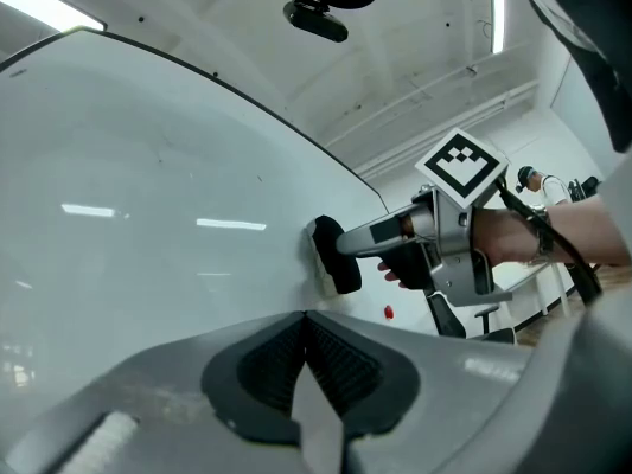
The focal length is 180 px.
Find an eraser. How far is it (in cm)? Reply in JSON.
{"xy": [330, 256], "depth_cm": 21.6}
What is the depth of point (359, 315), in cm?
25.2
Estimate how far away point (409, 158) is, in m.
2.173
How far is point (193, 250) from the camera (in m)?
0.137
